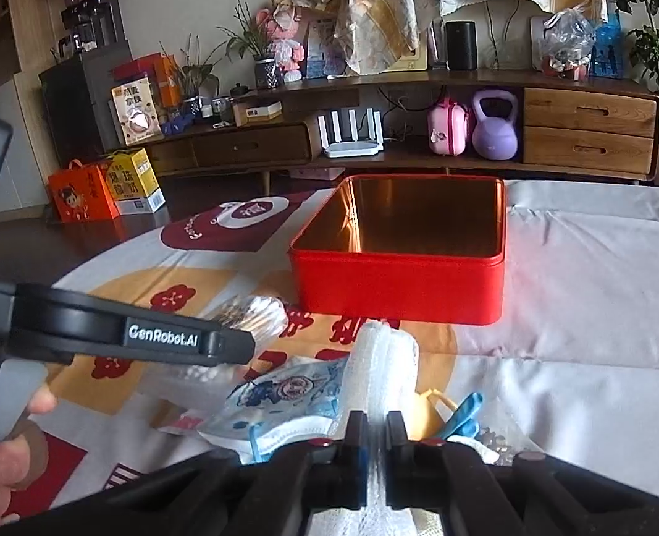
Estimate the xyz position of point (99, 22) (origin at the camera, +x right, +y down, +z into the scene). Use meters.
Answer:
(-1.288, -1.368, 2.045)

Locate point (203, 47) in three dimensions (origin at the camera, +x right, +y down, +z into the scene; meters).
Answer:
(-0.643, -1.102, 2.050)

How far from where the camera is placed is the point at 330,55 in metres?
1.843

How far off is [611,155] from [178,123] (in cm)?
184.1

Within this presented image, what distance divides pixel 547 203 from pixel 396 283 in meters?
0.294

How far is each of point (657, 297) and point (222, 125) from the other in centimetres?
185.0

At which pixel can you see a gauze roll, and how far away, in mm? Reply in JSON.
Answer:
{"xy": [383, 367], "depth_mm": 145}

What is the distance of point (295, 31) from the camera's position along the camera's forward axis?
183.6 centimetres

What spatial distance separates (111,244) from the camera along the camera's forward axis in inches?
76.01

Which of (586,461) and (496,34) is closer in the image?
(586,461)

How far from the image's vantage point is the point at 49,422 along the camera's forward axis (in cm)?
32.9

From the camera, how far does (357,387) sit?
141 millimetres

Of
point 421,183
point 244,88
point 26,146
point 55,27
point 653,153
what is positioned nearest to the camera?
point 421,183

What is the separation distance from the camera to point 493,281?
0.331 m

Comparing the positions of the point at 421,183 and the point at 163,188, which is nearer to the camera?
the point at 421,183

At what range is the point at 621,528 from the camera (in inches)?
1.94

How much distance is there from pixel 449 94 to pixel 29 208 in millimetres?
2712

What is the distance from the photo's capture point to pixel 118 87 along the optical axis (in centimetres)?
197.4
